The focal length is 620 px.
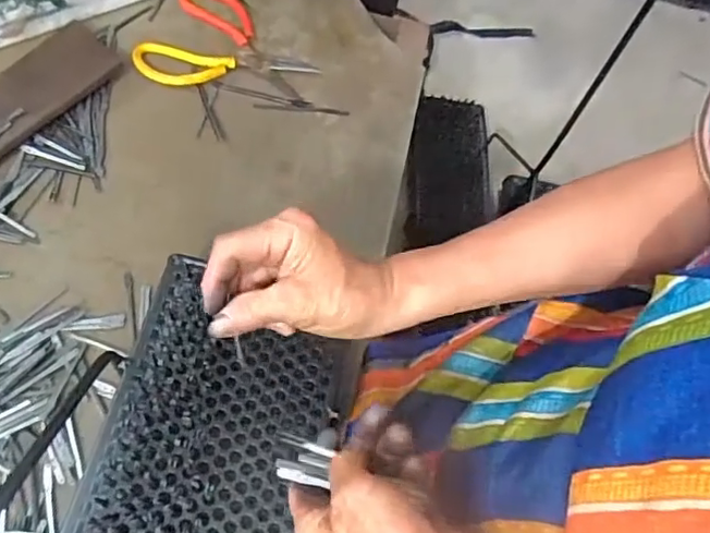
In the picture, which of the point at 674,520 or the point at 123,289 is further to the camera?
the point at 123,289

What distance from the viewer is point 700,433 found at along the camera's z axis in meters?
0.24

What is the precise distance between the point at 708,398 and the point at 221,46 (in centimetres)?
56.0

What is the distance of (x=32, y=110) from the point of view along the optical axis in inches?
21.91

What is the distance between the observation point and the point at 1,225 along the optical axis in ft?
1.67

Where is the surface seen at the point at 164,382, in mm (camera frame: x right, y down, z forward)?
(-131, 78, 409)

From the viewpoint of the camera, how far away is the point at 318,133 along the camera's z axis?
620 mm

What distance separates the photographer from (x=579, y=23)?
156.8 cm

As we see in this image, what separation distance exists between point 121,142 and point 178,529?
1.214 ft

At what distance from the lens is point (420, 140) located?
126.0 cm

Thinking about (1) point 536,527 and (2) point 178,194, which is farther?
(2) point 178,194

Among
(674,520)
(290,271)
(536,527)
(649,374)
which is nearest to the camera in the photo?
(674,520)

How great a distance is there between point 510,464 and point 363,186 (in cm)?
30.3

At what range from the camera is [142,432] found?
0.39 meters

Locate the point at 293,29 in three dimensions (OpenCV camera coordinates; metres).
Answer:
(-0.073, -0.264, 0.683)

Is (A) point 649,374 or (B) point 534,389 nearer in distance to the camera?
(A) point 649,374

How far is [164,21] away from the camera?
660 mm

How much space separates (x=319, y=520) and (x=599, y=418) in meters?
0.14

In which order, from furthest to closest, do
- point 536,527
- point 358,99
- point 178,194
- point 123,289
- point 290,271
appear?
1. point 358,99
2. point 178,194
3. point 123,289
4. point 290,271
5. point 536,527

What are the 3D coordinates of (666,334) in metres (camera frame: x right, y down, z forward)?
(0.129, 0.028, 0.283)

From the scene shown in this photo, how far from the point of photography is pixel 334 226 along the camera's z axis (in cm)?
56.4

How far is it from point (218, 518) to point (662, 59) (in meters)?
1.54

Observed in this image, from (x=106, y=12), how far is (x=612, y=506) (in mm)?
657
